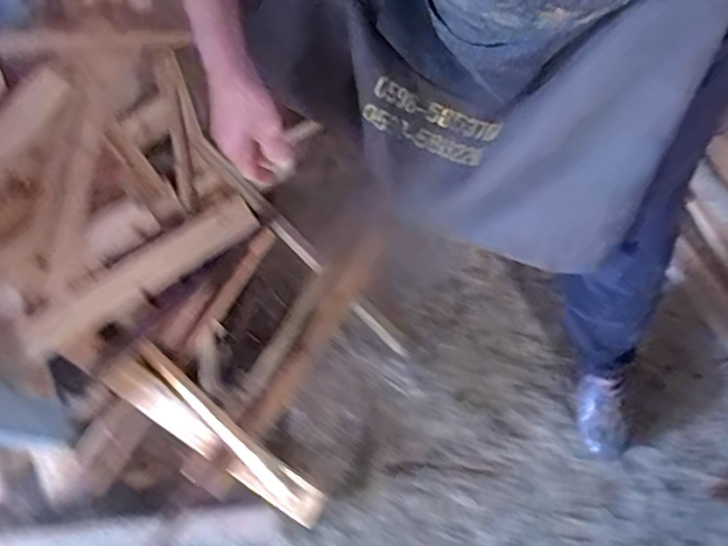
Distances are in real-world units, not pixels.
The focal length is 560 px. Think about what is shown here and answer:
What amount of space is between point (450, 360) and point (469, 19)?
0.654 m

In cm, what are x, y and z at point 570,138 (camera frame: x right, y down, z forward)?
(17.7, -11.5, 48.5)

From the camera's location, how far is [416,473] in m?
0.874

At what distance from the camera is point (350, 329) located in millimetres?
931

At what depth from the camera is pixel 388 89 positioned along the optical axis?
1.808 feet

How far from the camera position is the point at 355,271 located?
2.991 feet

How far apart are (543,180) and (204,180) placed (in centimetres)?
59.5

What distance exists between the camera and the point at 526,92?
51.1 cm

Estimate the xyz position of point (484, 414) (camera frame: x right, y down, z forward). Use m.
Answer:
(0.195, 0.230, 0.913)

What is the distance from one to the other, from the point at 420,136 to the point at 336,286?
1.165 ft

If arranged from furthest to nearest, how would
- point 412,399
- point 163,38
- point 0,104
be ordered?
1. point 163,38
2. point 412,399
3. point 0,104

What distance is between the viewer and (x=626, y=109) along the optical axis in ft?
1.507

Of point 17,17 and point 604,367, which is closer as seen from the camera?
point 604,367

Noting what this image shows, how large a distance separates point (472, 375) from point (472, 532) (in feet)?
0.778

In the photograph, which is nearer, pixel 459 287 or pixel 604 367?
pixel 604 367

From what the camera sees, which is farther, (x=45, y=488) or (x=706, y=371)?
(x=706, y=371)

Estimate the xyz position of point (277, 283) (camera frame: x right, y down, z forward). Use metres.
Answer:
(-0.148, 0.019, 0.951)

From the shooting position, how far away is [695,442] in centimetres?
89.0

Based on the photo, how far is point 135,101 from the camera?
0.994 metres

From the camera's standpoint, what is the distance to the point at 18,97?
78.2 cm

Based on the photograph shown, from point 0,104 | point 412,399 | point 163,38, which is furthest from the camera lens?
point 163,38

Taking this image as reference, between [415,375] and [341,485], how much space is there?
0.209m

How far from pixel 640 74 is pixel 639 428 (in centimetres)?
66.1
